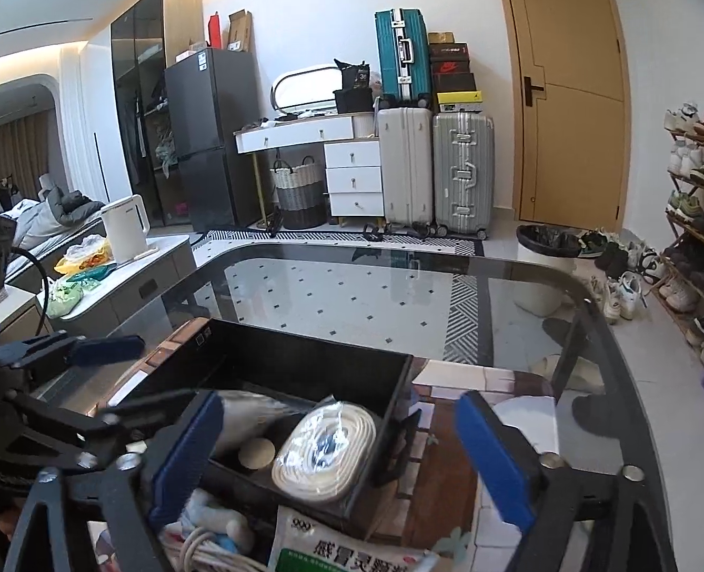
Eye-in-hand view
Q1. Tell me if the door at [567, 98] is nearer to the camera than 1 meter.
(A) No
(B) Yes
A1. A

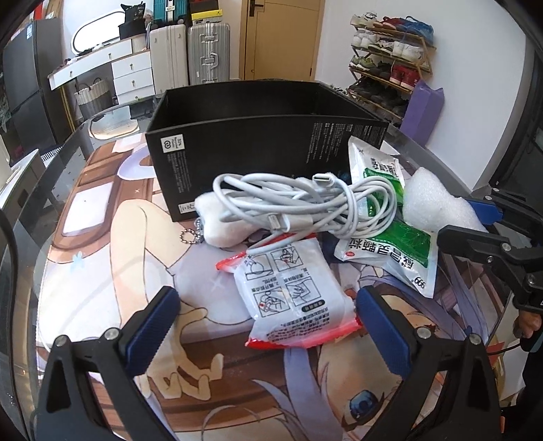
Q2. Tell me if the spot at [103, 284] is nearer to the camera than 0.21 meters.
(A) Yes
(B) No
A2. A

